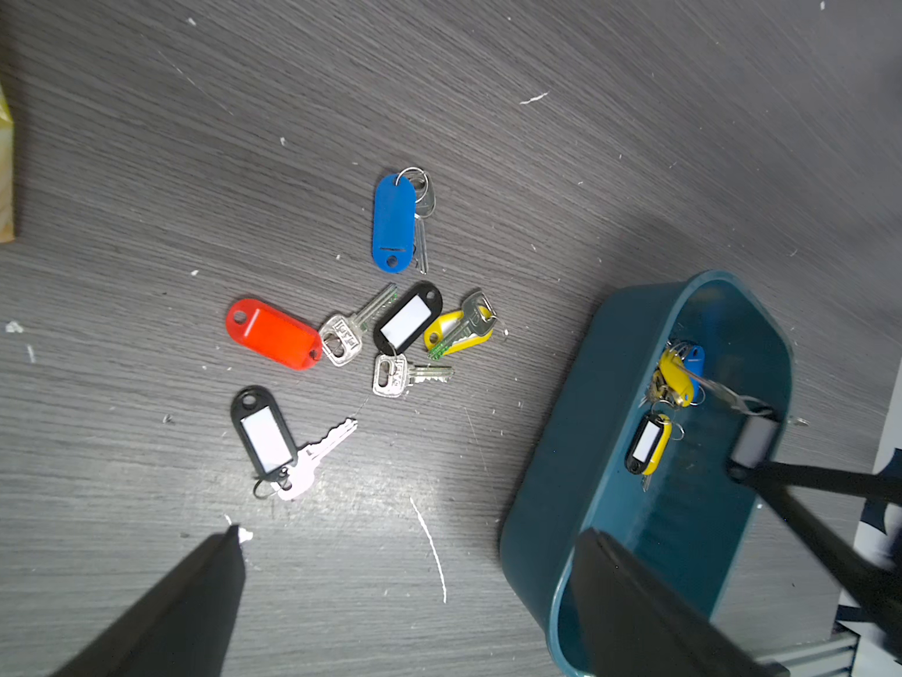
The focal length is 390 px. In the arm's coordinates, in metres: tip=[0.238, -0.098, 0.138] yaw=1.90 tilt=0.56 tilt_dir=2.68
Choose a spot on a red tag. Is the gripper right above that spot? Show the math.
Red tag: at (260, 326)
Spot straight below the gripper: (302, 418)
Offset right in the image ≈ -0.020 m
Offset up in the image ≈ 0.048 m
Image right, in the arm's axes = (cos(yaw), sin(yaw)) = (cos(1.90), sin(1.90)) = (-0.323, 0.946)
Image up, in the arm's axes = (-sin(yaw), cos(yaw)) = (-0.946, -0.323)
Move = offset right · image right + offset up · image up = -0.020 · (-0.323, 0.946) + 0.048 · (-0.946, -0.323) = (-0.039, -0.034) m
New position = tip + move = (0.238, -0.098) + (-0.039, -0.034) = (0.199, -0.132) m
Length of the move = √((-0.039)² + (-0.034)²) = 0.052 m
Lined up (within 0.02 m)? 0.052 ≥ 0.02, so no
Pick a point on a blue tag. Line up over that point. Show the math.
Blue tag: at (396, 199)
Spot straight below the gripper: (302, 418)
Offset right in the image ≈ 0.051 m
Offset up in the image ≈ 0.109 m
Image right, in the arm's axes = (cos(yaw), sin(yaw)) = (cos(1.90), sin(1.90)) = (-0.323, 0.946)
Image up, in the arm's axes = (-sin(yaw), cos(yaw)) = (-0.946, -0.323)
Move = offset right · image right + offset up · image up = 0.051 · (-0.323, 0.946) + 0.109 · (-0.946, -0.323) = (-0.120, 0.013) m
New position = tip + move = (0.238, -0.098) + (-0.120, 0.013) = (0.118, -0.085) m
Length of the move = √((-0.120)² + 0.013²) = 0.121 m
Already lined up (within 0.02 m)? 0.121 ≥ 0.02, so no
